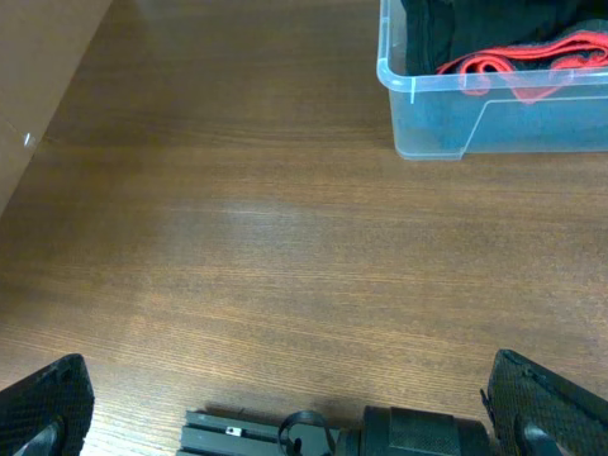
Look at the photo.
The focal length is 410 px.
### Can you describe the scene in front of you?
I'm looking down at a mostly bare brown surface, with a clear bluish plastic bin holding dark and red fabric at the top right. Dark parts of a gripper show along the bottom edge, and a plain brownish surface cuts across the top left corner.

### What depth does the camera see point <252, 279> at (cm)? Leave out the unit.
44

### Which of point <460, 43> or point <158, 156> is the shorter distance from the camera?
point <460, 43>

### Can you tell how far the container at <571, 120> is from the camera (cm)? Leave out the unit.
39

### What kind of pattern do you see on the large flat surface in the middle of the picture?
It has a brown wood-grain pattern with fine streaks running roughly from side to side.

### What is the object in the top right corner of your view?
It is a clear, bluish plastic bin with fabric inside.

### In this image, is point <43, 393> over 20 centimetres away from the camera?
no

